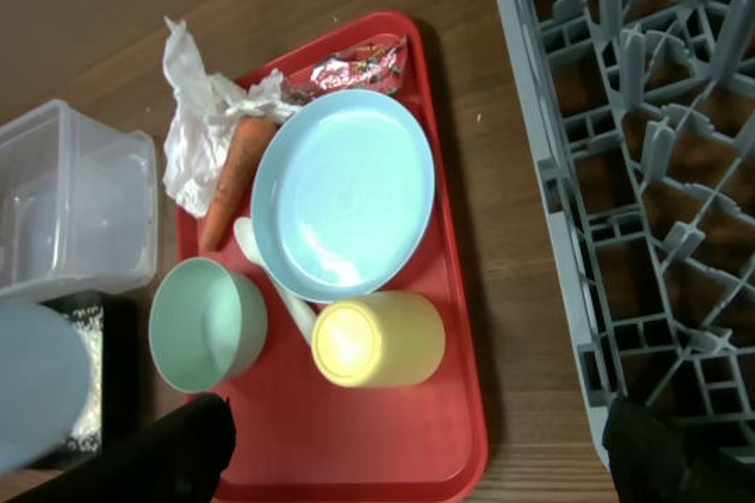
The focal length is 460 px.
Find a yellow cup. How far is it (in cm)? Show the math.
Position in the image: (378, 338)
Opposite edges: (378, 293), (378, 386)
Span in the image = 386 - 293 = 93 px
Physical span ≈ 6.1 cm
Distance from the camera = focal length * physical span / span in the image = 460 * 6.1 / 93 = 30.2 cm
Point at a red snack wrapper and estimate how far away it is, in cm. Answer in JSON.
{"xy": [366, 67], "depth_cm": 40.4}
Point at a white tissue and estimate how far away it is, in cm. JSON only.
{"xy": [216, 102], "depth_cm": 42.8}
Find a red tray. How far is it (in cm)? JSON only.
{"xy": [338, 446], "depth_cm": 37.8}
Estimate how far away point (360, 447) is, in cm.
36.8
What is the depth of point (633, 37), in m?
0.227
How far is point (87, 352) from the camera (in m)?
0.331
